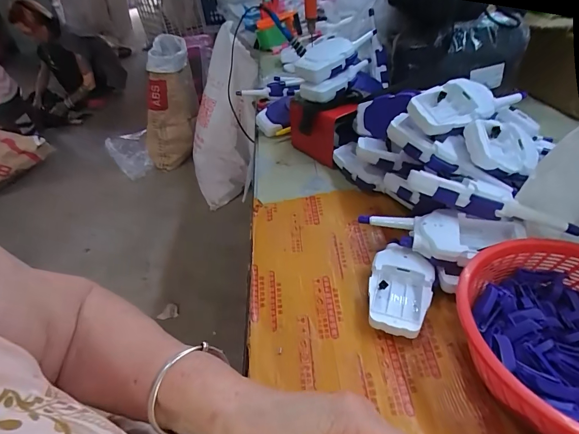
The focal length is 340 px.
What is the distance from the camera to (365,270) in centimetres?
42.0

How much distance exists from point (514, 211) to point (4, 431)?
0.419 meters

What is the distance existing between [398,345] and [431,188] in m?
0.167

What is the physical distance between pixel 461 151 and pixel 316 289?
9.13 inches

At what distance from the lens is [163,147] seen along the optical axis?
1.828 metres

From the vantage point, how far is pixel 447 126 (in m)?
0.394

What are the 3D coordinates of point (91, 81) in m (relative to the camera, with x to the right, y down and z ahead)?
(-1.173, -0.805, 2.045)

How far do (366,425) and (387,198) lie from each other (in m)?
0.368

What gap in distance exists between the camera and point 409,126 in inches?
17.47

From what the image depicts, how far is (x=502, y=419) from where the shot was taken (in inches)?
11.31

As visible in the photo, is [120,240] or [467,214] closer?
[467,214]

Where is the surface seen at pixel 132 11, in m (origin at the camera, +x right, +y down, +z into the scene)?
(-1.077, -1.416, 2.368)

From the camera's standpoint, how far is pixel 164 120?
5.379ft

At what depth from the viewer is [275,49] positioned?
1083 mm

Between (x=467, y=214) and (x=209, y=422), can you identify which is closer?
(x=209, y=422)

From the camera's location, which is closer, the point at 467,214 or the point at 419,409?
the point at 419,409

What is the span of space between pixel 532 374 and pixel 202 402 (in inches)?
10.04

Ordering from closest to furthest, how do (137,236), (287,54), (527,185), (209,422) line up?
1. (209,422)
2. (527,185)
3. (287,54)
4. (137,236)

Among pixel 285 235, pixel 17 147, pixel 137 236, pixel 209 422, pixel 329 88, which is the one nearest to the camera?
pixel 209 422

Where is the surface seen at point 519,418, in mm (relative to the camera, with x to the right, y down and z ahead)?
(192, 168, 287)

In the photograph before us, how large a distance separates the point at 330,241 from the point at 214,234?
1.317 meters

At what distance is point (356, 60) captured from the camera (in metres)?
0.584

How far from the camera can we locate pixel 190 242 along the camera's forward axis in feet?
5.744
